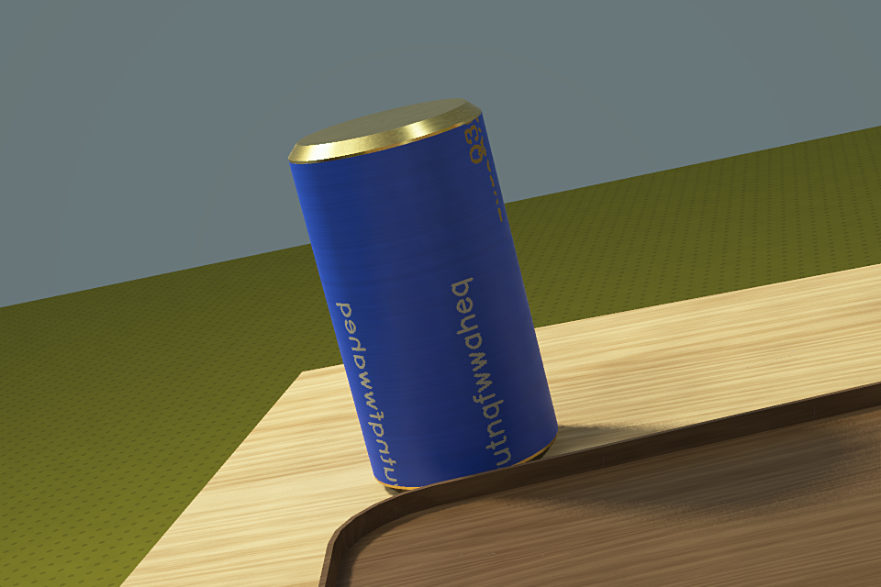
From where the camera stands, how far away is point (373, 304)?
0.535 m

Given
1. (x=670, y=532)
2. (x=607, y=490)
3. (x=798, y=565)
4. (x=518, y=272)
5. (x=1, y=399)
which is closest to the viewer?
(x=798, y=565)

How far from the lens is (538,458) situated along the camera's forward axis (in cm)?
55.8

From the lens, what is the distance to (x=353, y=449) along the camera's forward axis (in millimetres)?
624

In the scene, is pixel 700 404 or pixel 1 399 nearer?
pixel 700 404

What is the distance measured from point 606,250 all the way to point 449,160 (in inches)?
145.64

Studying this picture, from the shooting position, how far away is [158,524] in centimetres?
298.3

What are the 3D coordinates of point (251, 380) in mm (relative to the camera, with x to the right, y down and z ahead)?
(-432, 199, 3819)

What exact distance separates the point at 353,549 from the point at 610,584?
101 millimetres

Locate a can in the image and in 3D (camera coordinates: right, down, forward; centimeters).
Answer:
(425, 293), at (-0.5, 0.0, 53.1)

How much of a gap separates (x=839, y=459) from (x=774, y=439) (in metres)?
0.032

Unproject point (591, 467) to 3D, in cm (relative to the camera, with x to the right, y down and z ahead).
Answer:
(4.8, 5.5, 53.0)

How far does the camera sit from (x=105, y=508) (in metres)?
3.149

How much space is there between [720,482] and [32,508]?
2932mm

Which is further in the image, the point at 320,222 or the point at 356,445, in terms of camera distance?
the point at 356,445

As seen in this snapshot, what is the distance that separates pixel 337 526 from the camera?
0.547 m

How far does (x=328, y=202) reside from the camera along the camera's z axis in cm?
53.2

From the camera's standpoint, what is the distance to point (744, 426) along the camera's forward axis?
1.727 ft
